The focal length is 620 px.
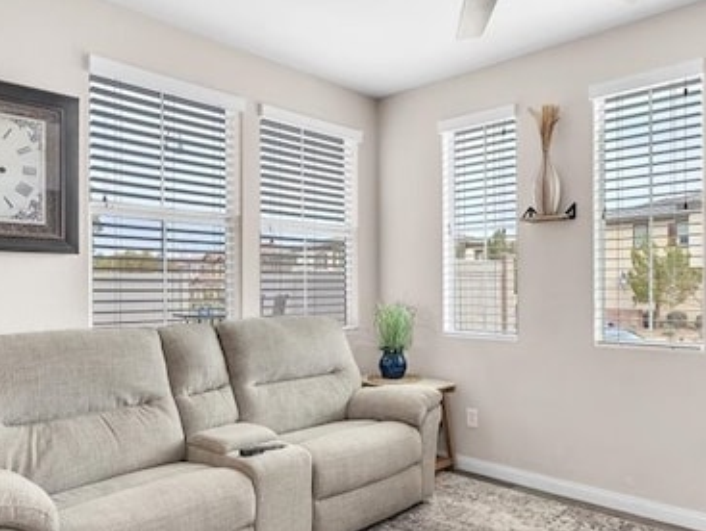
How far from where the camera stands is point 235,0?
321 centimetres

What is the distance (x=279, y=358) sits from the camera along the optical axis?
3.48 metres

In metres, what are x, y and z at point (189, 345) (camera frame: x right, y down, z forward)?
(-0.81, 0.40, 3.16)

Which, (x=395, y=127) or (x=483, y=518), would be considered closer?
(x=483, y=518)

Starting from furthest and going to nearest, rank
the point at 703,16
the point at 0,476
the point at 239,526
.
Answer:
the point at 703,16 > the point at 239,526 > the point at 0,476

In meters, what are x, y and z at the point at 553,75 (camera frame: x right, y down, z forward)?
(1.21, -1.14, 3.71)

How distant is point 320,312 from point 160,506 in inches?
87.9

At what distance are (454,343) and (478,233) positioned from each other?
765 millimetres

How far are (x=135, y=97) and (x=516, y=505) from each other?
3087mm

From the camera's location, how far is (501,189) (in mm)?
4031

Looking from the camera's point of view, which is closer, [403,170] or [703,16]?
[703,16]

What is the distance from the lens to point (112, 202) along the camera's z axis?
10.9 feet

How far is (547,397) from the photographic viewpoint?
3724 mm

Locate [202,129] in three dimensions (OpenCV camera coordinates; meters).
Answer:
(-0.87, -0.80, 3.74)

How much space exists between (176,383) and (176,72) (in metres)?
1.73

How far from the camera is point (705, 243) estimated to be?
308 centimetres

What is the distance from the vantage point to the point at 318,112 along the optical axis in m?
4.36

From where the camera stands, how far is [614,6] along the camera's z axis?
3.14 metres

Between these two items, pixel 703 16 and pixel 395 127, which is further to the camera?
pixel 395 127

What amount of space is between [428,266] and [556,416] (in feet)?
4.46

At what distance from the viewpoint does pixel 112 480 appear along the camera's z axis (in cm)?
264

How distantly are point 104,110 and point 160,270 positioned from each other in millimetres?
883

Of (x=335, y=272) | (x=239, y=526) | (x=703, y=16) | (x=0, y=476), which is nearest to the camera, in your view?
(x=0, y=476)
